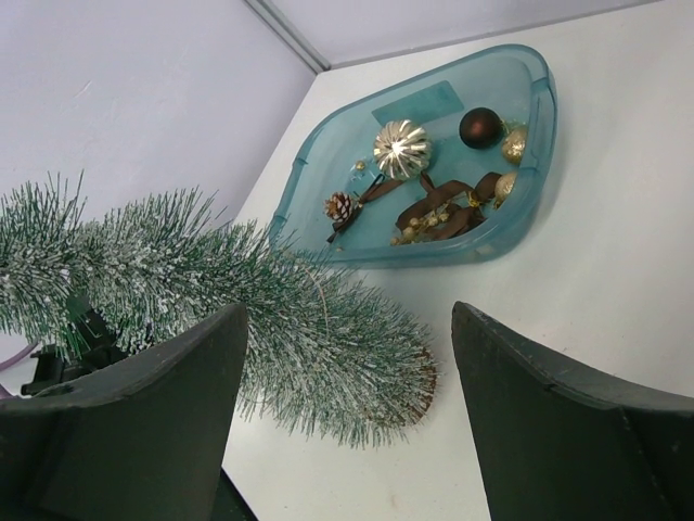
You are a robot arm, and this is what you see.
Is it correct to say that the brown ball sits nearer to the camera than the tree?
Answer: no
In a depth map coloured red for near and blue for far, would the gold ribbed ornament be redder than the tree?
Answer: no
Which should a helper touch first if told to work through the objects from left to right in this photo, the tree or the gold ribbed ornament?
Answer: the tree
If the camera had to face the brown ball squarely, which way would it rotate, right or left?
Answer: right
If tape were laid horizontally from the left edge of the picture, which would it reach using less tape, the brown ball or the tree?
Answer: the tree
